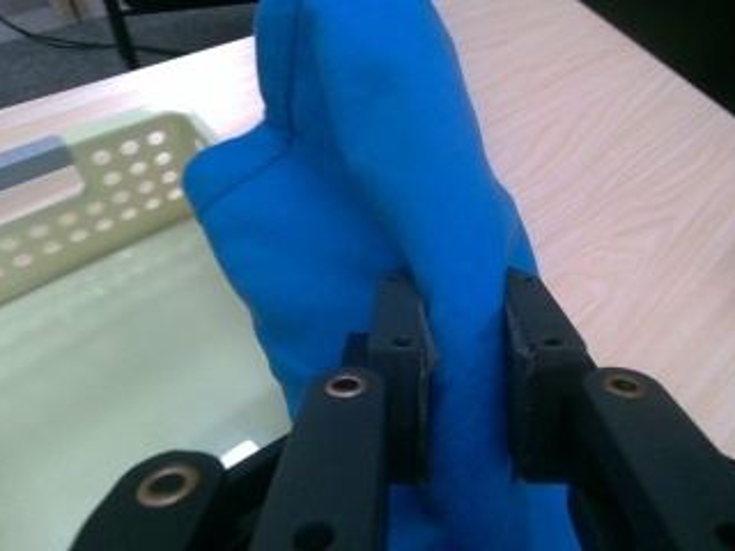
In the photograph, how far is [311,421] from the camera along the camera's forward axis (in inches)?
2.51

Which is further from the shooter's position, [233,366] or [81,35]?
[81,35]

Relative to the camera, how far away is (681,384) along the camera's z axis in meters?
0.328

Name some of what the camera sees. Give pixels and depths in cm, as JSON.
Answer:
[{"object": "smooth basket floor", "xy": [67, 389], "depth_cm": 28.1}]

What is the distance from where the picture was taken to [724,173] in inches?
17.68

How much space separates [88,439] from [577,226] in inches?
14.12

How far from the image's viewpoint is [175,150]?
1.007ft

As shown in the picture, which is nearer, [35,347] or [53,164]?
[53,164]

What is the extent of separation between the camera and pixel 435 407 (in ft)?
0.282

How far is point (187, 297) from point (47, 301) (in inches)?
3.02

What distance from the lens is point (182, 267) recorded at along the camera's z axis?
12.88 inches

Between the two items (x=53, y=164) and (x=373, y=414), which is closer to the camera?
(x=373, y=414)

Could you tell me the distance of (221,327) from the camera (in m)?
0.309

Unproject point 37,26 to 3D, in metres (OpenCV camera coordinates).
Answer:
(-0.947, -0.721, 1.510)

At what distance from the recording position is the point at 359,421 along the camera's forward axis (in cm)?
6.3

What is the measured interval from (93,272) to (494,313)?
29.7 cm

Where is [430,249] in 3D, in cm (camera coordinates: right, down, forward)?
(1.2, -0.5, 9.1)

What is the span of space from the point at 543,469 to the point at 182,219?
31.6 centimetres
